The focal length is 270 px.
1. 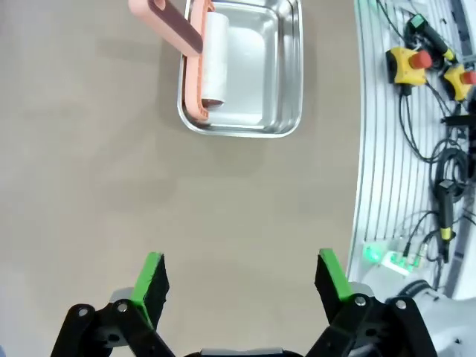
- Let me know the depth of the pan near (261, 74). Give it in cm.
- 31.5cm
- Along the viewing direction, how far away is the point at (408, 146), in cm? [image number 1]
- 54.5cm
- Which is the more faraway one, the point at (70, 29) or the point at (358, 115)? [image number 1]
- the point at (358, 115)
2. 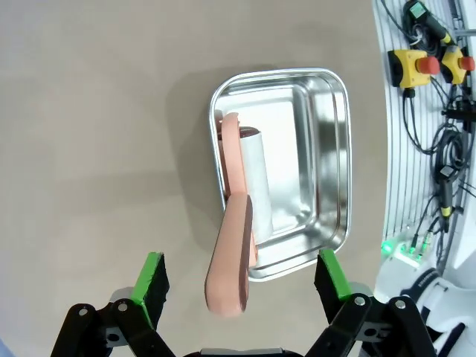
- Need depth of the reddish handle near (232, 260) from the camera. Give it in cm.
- 13.3cm
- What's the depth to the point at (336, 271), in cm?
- 11.1cm
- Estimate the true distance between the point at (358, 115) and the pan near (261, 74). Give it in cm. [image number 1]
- 15.1cm
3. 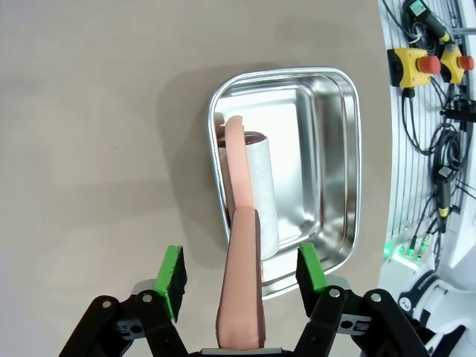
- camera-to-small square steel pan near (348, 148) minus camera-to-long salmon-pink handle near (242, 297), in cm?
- 11.8cm
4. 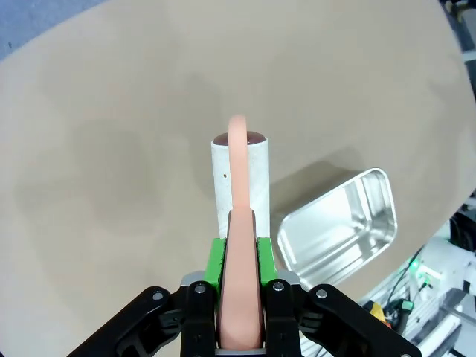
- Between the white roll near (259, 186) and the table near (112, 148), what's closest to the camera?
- the white roll
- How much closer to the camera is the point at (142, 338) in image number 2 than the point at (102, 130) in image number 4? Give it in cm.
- 21.8cm
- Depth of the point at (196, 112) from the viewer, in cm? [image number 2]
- 24.3cm
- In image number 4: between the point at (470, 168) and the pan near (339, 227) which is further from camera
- the point at (470, 168)
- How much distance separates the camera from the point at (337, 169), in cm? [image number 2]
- 26.0cm
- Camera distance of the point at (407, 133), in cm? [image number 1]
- 54.0cm
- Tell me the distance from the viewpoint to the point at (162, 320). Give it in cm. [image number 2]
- 29.0cm
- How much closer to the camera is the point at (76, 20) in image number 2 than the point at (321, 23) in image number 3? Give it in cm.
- 4.8cm
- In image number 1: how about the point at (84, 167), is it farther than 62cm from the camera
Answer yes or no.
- no
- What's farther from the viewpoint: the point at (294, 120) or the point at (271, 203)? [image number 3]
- the point at (294, 120)
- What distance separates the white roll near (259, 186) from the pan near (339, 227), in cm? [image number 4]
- 25.7cm
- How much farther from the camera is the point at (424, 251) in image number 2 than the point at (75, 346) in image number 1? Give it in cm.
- 49.0cm
